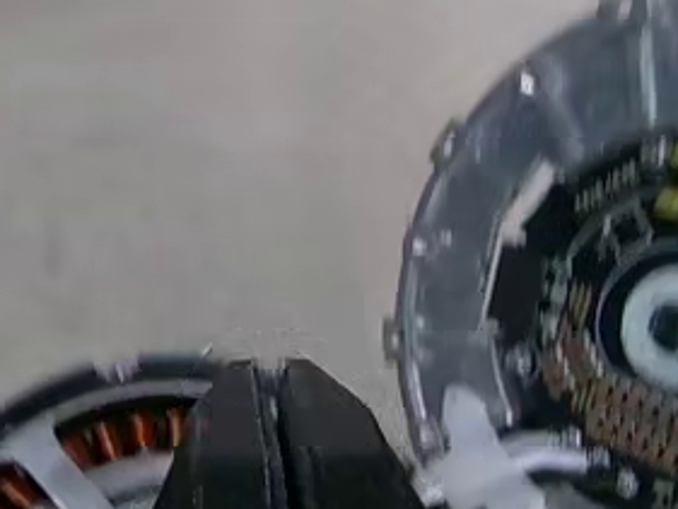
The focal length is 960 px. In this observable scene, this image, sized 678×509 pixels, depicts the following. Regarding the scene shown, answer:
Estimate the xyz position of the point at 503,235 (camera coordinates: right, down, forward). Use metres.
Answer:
(0.024, -0.003, 0.151)

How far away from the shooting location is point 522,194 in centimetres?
14.9

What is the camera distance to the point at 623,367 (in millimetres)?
140

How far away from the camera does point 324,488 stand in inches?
2.99

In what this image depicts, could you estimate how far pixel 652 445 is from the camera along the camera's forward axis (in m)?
0.135

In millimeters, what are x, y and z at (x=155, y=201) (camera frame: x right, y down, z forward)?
(-43, -12, 220)

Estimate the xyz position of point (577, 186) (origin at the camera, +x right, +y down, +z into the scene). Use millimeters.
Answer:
(33, -10, 145)

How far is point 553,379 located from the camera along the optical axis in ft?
0.477

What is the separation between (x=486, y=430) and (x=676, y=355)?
28 millimetres

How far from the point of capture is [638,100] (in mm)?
137

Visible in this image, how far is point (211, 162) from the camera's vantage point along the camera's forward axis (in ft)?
0.758

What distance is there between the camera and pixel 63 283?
0.656 feet

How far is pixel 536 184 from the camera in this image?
14.8cm

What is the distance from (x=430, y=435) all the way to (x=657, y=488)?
33 mm

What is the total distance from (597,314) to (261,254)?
91 mm
